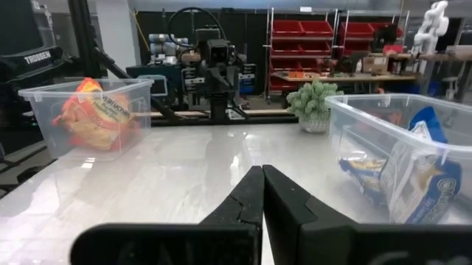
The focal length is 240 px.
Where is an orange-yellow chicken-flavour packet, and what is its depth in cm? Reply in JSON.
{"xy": [97, 118], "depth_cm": 48.3}
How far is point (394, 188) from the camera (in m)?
0.308
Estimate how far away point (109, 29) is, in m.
4.091
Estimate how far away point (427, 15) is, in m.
2.694
